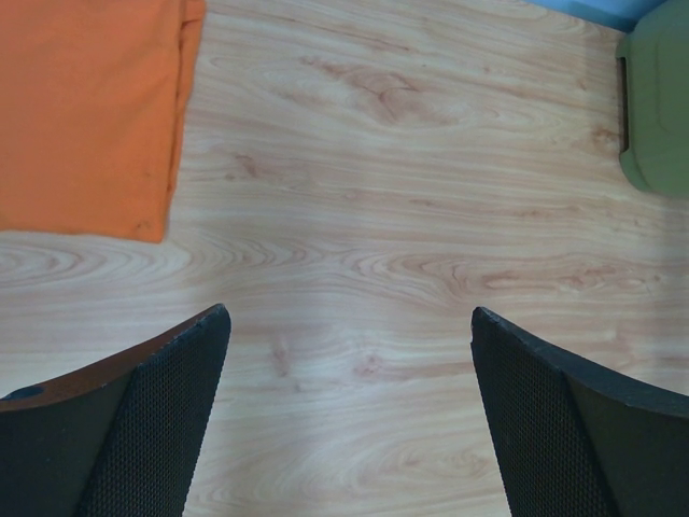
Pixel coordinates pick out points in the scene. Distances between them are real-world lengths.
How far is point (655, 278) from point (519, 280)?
23.4cm

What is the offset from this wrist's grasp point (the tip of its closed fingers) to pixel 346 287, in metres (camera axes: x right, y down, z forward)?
(-0.005, 0.005, 0.265)

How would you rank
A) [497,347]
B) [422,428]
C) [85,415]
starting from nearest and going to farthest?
[85,415], [497,347], [422,428]

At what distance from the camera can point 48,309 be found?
0.327 metres

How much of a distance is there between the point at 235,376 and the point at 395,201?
0.757 ft

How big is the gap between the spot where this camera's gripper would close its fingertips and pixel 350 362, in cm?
27.4

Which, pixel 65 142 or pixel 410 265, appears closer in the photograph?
pixel 65 142

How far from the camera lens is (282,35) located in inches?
15.84

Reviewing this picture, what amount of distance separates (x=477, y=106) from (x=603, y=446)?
0.468m

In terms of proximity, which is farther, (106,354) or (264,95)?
(264,95)

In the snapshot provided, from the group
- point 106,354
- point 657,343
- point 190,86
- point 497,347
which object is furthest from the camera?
point 657,343

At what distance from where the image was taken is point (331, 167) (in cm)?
41.4

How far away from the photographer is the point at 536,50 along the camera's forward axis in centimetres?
51.2

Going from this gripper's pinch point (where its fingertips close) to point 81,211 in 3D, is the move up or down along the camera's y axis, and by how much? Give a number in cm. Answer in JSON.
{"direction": "up", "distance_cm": 5.8}

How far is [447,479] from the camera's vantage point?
444mm

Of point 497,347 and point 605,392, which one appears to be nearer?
point 605,392

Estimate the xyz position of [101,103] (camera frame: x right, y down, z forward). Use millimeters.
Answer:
(-190, -120, 316)

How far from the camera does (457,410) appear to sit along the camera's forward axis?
0.452 meters

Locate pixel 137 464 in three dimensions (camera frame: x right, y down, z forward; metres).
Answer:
(-0.045, 0.042, 0.087)

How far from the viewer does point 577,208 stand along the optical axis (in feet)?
1.720

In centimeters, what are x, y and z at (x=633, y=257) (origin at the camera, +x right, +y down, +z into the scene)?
(37.7, -0.5, 55.6)

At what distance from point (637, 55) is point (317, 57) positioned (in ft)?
1.364

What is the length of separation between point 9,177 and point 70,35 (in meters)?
0.115

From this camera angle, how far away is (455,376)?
453 millimetres

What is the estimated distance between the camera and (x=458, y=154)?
1.528 feet

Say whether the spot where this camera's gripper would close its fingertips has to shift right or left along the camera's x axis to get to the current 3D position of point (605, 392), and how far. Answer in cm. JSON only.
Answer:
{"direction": "right", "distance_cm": 4.8}

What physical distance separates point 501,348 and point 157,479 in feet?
0.310
